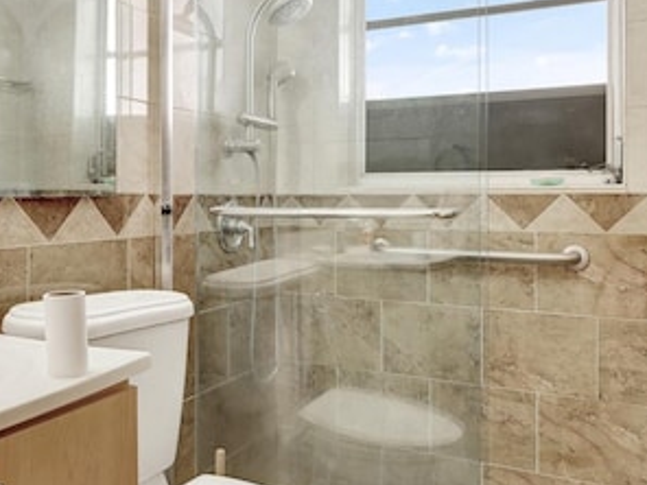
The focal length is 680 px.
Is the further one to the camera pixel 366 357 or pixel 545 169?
pixel 545 169

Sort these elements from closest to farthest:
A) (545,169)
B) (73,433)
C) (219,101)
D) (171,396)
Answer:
(73,433), (171,396), (219,101), (545,169)

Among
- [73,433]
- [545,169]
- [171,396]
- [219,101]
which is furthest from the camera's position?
[545,169]

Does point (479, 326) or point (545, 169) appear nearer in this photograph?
point (479, 326)

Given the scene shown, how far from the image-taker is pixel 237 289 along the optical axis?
73.3 inches

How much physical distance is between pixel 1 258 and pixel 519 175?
156 centimetres

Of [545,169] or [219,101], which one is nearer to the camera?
[219,101]

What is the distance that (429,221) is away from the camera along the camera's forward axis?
160 centimetres

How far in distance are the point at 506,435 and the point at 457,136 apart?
1.07m

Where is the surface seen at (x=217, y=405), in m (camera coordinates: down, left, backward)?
(0.46, 0.30, -1.90)

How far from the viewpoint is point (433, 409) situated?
1.62 meters

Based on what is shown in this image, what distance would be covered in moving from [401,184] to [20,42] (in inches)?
35.7

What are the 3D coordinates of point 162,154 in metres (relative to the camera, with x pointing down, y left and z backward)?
(-0.25, 0.45, -1.84)

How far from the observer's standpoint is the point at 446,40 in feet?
5.11

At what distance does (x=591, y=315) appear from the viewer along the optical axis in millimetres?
2060

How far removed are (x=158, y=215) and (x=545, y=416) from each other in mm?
1301

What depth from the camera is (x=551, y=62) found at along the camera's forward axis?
2.21 m

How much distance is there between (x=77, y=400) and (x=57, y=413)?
40mm

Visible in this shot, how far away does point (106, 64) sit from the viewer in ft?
5.40

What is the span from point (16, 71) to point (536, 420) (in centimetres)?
175

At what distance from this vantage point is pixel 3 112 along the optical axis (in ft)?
4.44

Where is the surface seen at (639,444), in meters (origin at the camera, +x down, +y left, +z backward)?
(0.57, -0.89, -2.04)

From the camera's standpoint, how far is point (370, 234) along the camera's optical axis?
5.43ft
